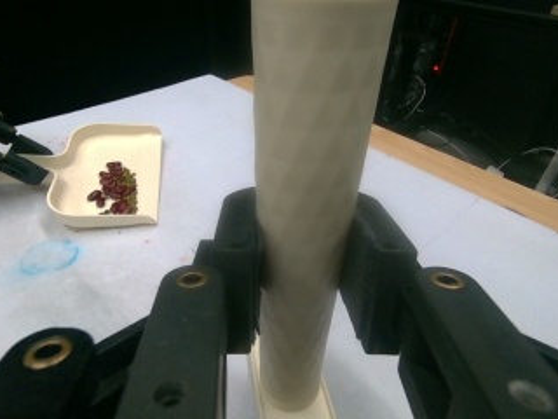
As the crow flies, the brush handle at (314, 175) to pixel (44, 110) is 1.226m.
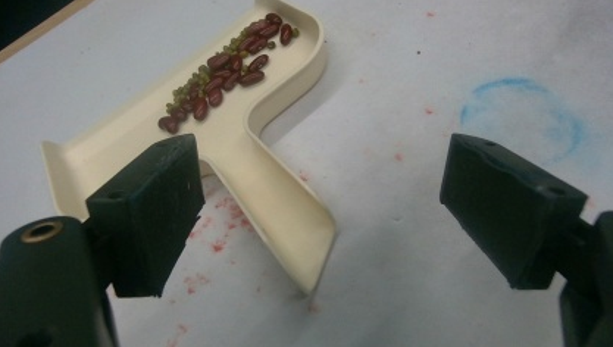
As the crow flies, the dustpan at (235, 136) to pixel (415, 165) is 0.097m.
